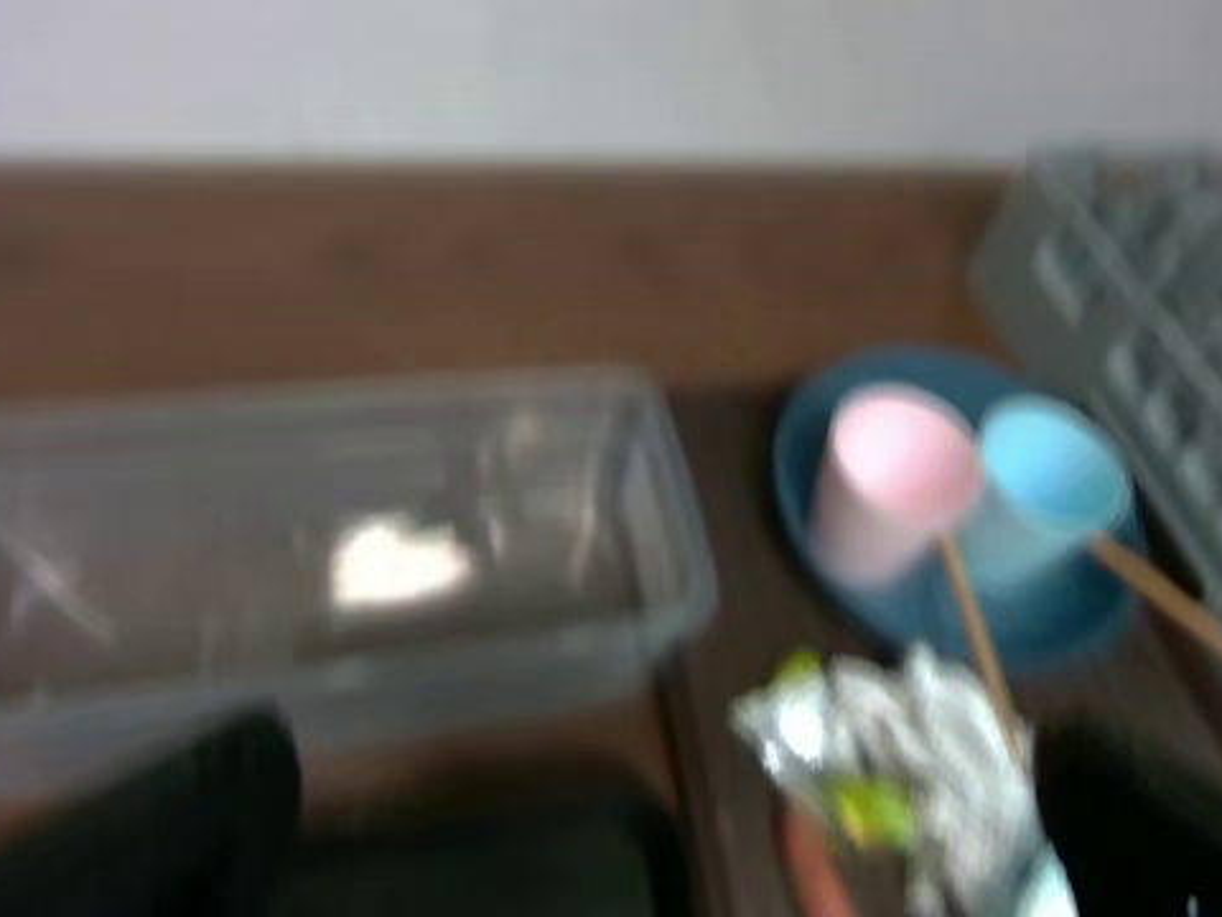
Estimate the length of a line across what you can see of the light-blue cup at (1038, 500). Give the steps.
True size ≈ 6.7 cm
Opposite edges: (985, 490), (1123, 516)
Size in pixels = sqrt((1123 - 985)^2 + (516 - 490)^2) = 140 px
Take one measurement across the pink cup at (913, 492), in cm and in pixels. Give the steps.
True size ≈ 7.4 cm
Opposite edges: (820, 473), (977, 506)
Size in pixels = sqrt((977 - 820)^2 + (506 - 473)^2) = 160 px
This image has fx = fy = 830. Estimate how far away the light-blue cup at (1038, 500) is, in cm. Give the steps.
Distance from the camera = focal length * true size / size in pixels = 830 * 6.7 / 140 = 39.7 cm
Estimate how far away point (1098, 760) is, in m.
0.086
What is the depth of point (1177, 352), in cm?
46.6
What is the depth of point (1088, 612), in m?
0.420
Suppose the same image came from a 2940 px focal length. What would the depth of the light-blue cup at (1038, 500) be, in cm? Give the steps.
Distance from the camera = focal length * true size / size in pixels = 2940 * 6.7 / 140 = 140.7 cm
